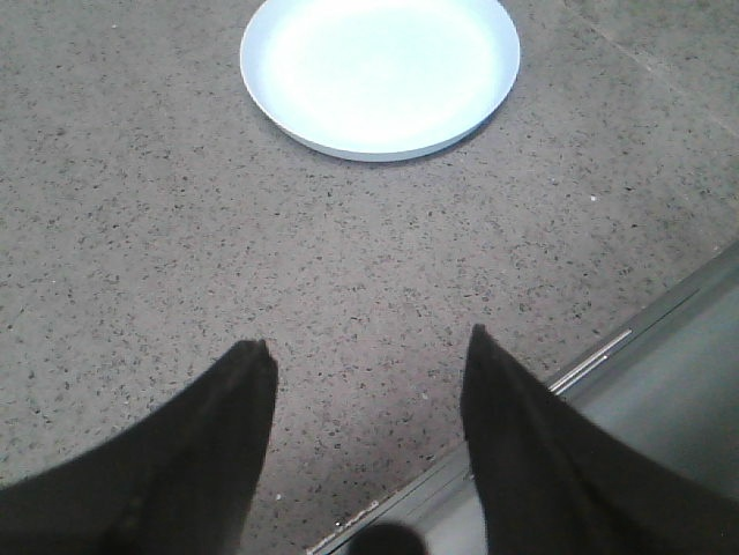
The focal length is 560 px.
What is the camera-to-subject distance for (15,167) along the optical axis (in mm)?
354

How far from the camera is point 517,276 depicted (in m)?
0.31

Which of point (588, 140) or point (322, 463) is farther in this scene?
point (588, 140)

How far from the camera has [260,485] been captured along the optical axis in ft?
0.84

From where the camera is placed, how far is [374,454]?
26.3 centimetres

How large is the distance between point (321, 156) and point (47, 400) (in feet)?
0.65

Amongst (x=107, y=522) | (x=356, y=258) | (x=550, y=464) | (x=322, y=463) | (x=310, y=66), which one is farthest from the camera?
(x=310, y=66)

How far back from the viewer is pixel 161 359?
0.29 m

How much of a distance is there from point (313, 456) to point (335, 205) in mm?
141

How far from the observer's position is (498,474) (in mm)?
101

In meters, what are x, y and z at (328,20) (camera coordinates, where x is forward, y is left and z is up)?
(0.411, 0.030, 0.167)

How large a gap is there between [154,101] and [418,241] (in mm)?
205

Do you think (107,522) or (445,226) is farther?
(445,226)

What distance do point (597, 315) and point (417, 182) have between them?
126mm

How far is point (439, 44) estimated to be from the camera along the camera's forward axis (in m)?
0.40

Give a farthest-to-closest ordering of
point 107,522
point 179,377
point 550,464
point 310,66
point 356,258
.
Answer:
point 310,66 → point 356,258 → point 179,377 → point 550,464 → point 107,522

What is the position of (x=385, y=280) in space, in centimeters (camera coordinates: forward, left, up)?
(30.9, -0.8, -1.6)

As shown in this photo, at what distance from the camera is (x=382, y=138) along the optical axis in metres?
0.35

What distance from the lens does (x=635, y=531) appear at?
0.06 m

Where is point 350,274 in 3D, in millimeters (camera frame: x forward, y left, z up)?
(311, 11, -13)

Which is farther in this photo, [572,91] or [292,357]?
[572,91]

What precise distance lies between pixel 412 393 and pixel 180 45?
298mm

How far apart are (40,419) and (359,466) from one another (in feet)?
0.51
